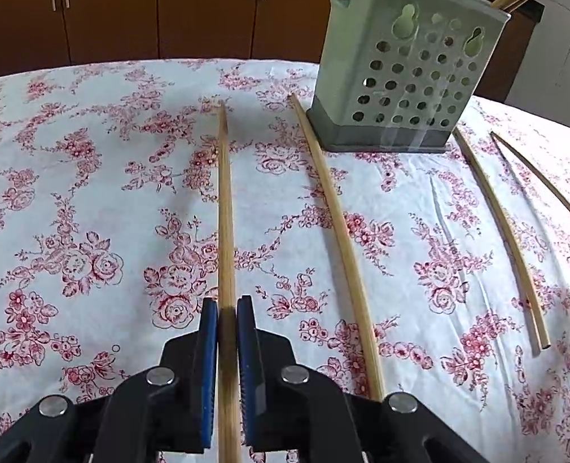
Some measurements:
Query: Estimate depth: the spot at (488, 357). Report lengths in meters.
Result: ~0.16 m
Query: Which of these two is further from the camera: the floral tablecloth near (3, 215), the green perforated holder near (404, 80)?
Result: the green perforated holder
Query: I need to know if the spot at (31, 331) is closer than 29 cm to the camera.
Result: yes
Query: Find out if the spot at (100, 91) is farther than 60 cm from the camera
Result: no
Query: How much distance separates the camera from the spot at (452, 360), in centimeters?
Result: ~16 cm
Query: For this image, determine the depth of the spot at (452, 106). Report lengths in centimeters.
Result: ~25 cm
